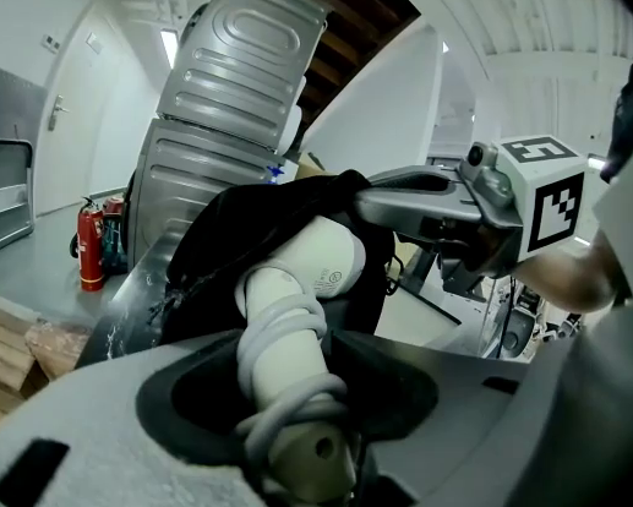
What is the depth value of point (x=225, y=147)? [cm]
It's roughly 54.9 cm from the lens.
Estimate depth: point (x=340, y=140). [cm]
Point (x=340, y=140) sits about 165.9 cm away.
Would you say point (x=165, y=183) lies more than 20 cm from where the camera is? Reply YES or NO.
YES.
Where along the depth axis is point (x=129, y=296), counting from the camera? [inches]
Roughly 5.6 in.
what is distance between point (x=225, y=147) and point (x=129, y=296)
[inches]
Straight line: 23.9 in.
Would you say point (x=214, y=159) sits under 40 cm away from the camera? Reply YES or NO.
NO.
